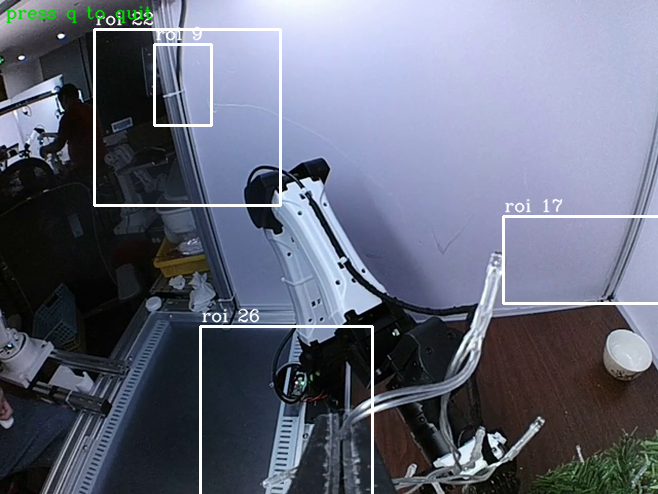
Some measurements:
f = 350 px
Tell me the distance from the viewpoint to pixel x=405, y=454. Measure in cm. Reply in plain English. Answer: 49.6 centimetres from the camera.
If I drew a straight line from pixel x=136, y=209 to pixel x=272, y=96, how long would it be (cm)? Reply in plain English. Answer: They're about 88.9 centimetres apart.
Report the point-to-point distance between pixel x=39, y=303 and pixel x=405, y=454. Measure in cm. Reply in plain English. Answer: I get 147.6 centimetres.
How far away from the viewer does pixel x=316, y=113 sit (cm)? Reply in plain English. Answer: Its depth is about 58.1 centimetres.
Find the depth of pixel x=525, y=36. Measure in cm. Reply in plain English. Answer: About 47.3 centimetres.
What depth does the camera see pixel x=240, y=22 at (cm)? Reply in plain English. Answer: That's 49.1 centimetres.
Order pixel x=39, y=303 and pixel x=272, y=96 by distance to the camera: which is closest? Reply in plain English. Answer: Pixel x=272, y=96 sits closer.
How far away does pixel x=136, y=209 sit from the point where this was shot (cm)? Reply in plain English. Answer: Looks like 116.9 centimetres.
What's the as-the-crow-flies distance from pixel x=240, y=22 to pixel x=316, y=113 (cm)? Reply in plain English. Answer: My estimate is 21.3 centimetres.
